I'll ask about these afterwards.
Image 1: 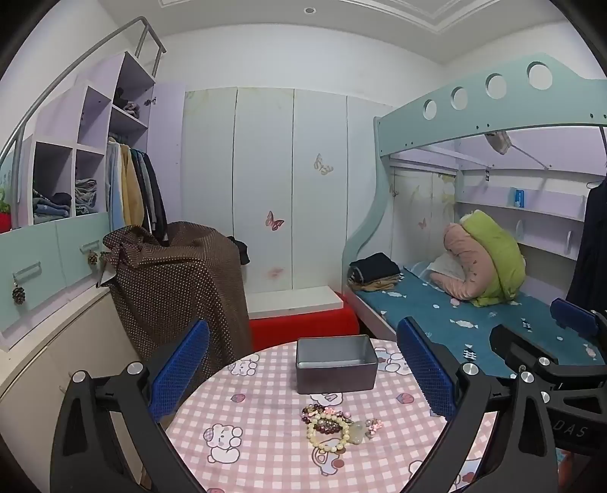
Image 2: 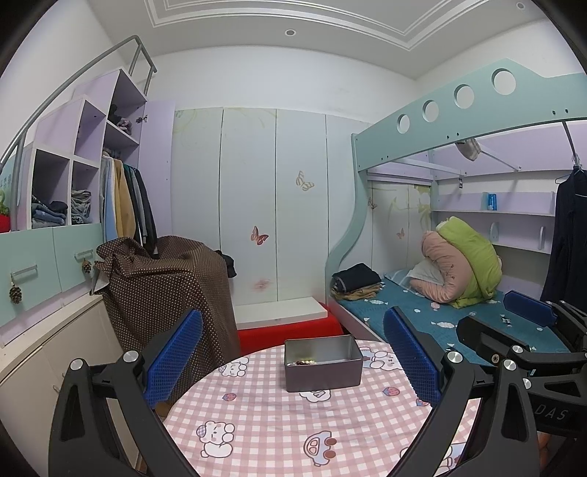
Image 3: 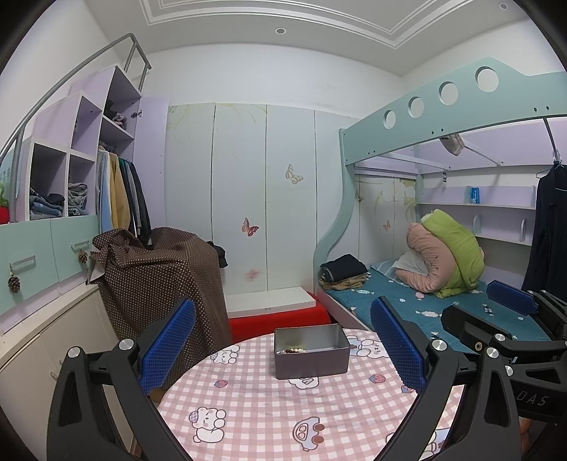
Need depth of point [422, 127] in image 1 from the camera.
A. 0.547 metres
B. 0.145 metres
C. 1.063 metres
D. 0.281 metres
C
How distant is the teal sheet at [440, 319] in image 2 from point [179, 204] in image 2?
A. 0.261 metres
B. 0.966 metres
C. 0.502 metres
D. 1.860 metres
D
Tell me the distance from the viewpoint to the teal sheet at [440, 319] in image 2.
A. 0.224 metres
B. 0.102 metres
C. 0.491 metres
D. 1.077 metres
D
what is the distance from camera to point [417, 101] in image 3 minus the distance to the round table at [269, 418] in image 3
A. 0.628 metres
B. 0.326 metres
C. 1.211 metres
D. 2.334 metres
A
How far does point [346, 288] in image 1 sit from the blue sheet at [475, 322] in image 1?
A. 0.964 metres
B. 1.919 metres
A
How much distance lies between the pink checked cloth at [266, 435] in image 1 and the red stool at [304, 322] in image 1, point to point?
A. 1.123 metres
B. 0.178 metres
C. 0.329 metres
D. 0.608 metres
A
